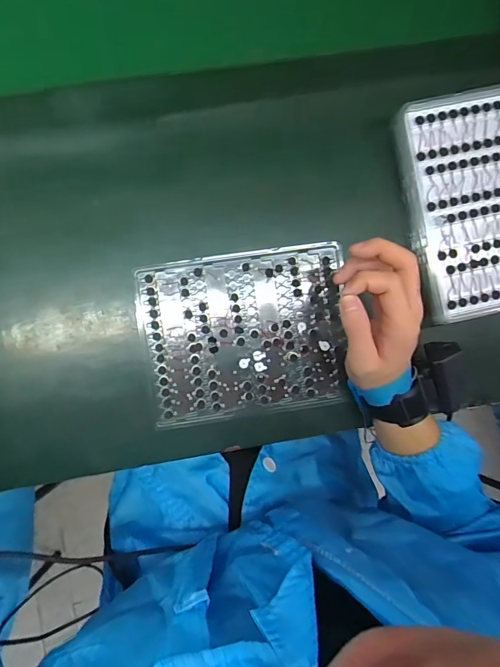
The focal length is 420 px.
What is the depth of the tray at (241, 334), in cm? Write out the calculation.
Opposite edges: (138, 330), (338, 296)
Real size ≈ 21.3 cm
Size in the image = √((338 − 138)² + (330 − 296)²) = 203 px
Depth = focal length × real size / size in the image = 420 × 21.3 / 203 = 44.1 cm
